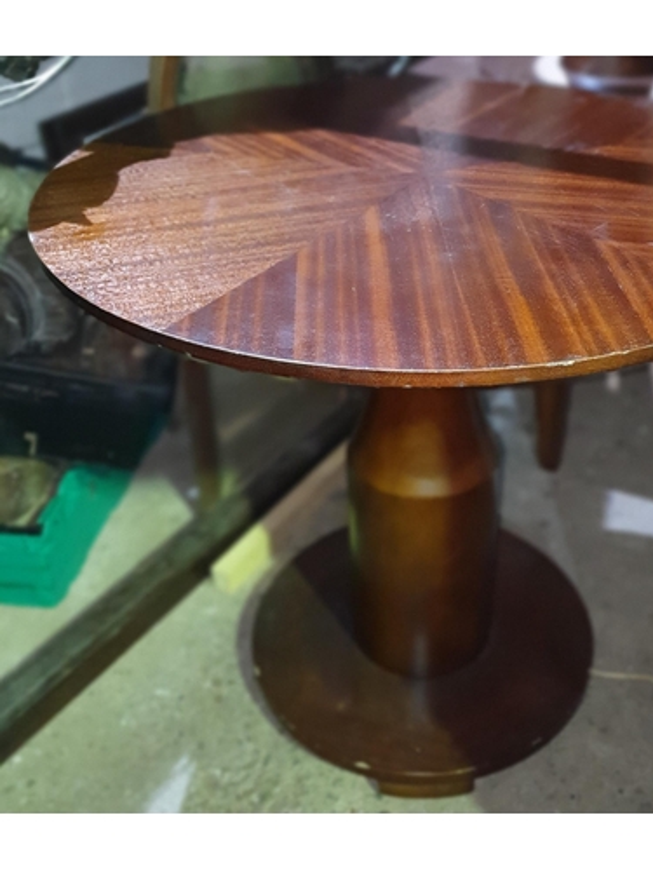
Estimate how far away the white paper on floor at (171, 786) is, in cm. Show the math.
Edge pixels: (188, 756), (145, 812)
True size ≈ 9.1 cm
Apparent size = sqrt((188 - 145)^2 + (812 - 756)^2) = 71 px
Focal length ≈ 940 px
Distance from the camera = focal length * true size / apparent size = 940 * 9.1 / 71 = 120.5 cm
